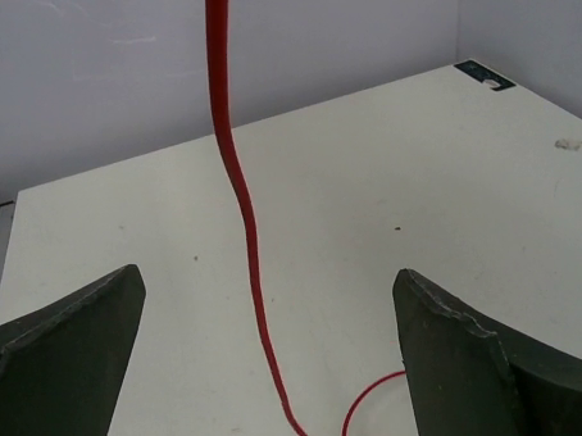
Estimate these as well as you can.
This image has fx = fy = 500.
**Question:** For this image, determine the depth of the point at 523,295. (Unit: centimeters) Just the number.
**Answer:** 42.0

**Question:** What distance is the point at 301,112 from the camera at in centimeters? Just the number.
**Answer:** 73.7

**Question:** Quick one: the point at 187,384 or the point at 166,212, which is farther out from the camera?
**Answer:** point at 166,212

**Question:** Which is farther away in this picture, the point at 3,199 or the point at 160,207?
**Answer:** point at 3,199

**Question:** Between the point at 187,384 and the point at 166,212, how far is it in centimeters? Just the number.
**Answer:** 24.5

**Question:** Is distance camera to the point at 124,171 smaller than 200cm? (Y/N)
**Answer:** Y

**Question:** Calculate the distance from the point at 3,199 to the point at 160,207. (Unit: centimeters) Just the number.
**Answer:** 28.2

